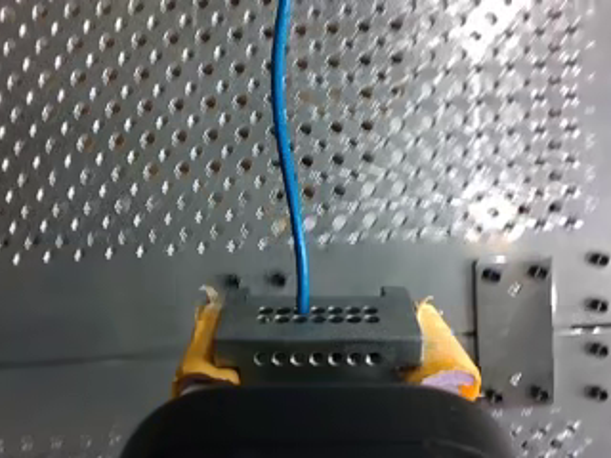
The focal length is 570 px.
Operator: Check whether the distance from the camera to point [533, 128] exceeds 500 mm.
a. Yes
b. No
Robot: b
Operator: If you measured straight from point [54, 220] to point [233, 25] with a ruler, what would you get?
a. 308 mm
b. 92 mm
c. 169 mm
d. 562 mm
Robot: c
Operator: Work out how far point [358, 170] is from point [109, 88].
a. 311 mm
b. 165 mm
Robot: b
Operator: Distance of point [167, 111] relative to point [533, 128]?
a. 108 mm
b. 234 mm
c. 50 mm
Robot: b
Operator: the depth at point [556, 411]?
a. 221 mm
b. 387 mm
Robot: b
